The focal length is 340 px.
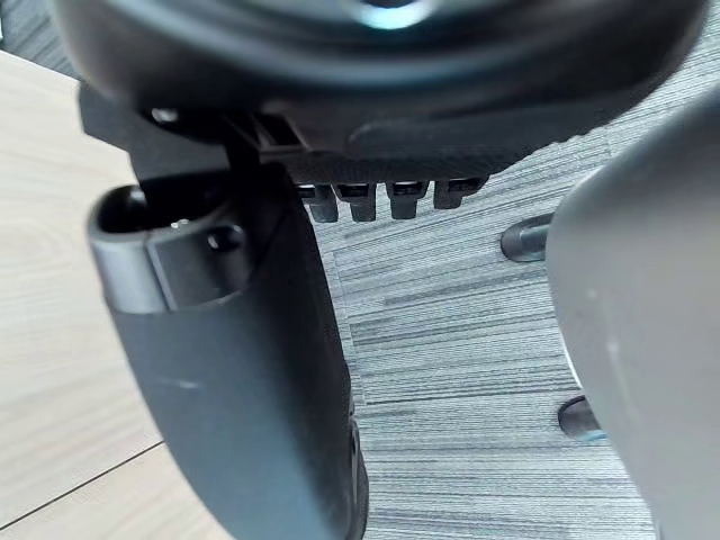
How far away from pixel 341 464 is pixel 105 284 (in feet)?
0.179

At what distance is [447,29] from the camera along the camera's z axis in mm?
36

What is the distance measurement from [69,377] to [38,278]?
0.351 ft

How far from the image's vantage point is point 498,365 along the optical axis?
59.1 cm

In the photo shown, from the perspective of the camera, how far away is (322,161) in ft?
0.200

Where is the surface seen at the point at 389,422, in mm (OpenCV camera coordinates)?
(45, 293, 669)

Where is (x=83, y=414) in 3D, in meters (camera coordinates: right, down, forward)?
(-0.298, 0.148, 0.354)

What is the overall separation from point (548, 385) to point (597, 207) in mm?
522

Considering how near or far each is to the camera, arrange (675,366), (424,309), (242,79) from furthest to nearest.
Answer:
(424,309) > (675,366) > (242,79)

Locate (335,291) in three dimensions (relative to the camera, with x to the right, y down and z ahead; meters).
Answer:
(-0.064, 0.037, 0.692)

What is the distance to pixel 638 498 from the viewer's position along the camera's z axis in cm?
52.9

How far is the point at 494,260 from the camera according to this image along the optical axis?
1.910 ft

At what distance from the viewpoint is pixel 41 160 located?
0.368 m

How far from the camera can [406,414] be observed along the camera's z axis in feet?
2.153

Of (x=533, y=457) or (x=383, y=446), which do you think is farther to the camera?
(x=383, y=446)

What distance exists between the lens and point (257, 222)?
0.051m

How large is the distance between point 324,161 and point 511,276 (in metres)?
0.573

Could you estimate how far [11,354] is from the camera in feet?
1.028

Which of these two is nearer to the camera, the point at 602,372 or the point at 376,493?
the point at 602,372

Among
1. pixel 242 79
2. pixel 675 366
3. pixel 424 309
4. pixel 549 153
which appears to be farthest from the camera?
pixel 424 309

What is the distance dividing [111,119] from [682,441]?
183mm

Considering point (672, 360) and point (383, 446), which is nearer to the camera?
point (672, 360)

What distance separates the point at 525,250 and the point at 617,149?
195 millimetres
